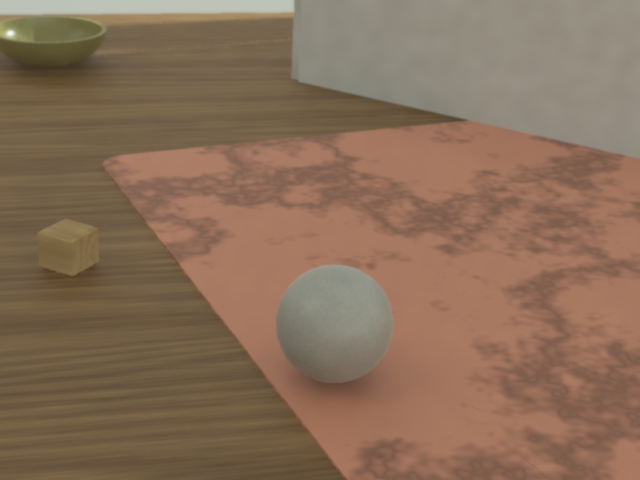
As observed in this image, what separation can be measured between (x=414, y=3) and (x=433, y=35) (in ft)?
0.076

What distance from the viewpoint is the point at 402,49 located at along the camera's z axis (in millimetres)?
746

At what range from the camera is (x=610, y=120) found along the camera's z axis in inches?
26.92

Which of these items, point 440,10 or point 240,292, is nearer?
point 240,292

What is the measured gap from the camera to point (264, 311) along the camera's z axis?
48.2 cm

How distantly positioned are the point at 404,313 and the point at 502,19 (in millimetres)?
280

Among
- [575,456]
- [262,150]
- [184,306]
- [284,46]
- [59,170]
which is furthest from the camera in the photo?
[284,46]

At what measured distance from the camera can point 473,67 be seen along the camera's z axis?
0.722 m

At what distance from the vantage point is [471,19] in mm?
713

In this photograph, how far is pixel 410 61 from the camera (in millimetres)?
746

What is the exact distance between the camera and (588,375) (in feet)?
1.459

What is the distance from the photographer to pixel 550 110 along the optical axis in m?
0.703

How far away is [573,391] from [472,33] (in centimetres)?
33.5

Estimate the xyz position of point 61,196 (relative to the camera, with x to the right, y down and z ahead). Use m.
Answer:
(-0.130, -0.022, 0.591)

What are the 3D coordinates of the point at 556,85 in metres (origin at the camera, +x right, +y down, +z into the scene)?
(0.140, -0.091, 0.696)

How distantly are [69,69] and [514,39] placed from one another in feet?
1.002

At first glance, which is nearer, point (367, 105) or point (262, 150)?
point (262, 150)

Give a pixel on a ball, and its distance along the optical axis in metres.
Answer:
[334,323], 0.407 metres
